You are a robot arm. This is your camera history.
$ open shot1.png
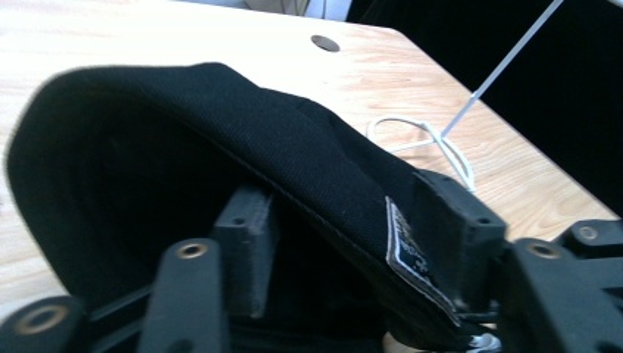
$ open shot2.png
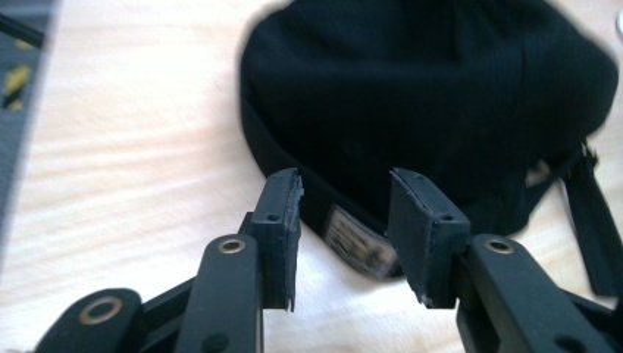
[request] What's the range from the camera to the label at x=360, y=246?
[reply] Roughly 13.9 centimetres
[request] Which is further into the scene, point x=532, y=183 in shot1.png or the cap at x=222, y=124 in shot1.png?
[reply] Point x=532, y=183 in shot1.png
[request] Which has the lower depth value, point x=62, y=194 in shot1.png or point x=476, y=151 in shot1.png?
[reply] Point x=62, y=194 in shot1.png
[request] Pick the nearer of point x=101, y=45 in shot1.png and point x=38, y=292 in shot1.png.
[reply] Point x=38, y=292 in shot1.png
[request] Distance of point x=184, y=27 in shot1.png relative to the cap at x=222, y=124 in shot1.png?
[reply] Roughly 37.5 centimetres
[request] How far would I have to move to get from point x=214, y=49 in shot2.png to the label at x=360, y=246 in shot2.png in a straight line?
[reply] Roughly 18.0 centimetres
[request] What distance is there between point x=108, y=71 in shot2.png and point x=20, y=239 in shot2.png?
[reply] Roughly 11.7 centimetres
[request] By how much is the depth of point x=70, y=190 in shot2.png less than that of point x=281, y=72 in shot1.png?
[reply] 23.2 centimetres
